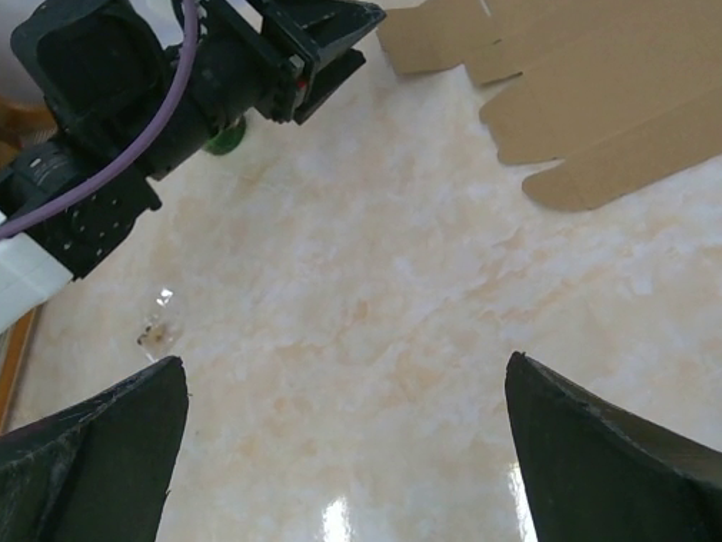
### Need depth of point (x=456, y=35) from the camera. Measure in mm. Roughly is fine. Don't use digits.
Five hundred thirty millimetres.

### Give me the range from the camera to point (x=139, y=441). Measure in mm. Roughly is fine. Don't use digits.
One hundred eleven millimetres.

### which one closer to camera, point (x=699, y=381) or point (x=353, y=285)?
Point (x=699, y=381).

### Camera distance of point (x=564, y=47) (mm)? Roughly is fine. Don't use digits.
Four hundred seventy-four millimetres.

